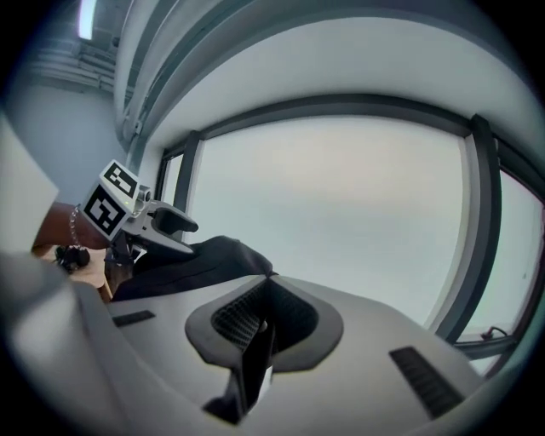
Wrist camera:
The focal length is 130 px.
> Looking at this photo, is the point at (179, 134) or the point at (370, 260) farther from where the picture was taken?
The point at (179, 134).
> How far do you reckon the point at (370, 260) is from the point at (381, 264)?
1.7 inches.
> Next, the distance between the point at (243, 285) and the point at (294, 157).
22.4 inches.
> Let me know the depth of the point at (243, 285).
3.5 inches.
